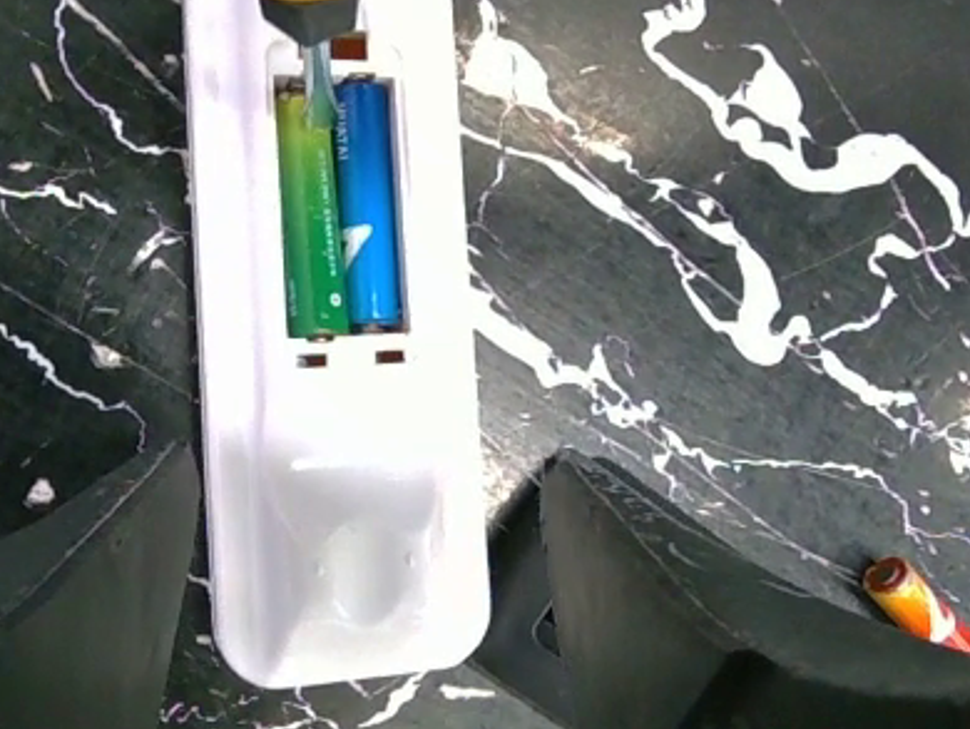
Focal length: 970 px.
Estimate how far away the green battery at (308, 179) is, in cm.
16.9
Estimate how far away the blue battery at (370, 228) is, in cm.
17.4
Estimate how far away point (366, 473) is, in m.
0.167
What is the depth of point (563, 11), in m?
0.202
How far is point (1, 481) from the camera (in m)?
0.171
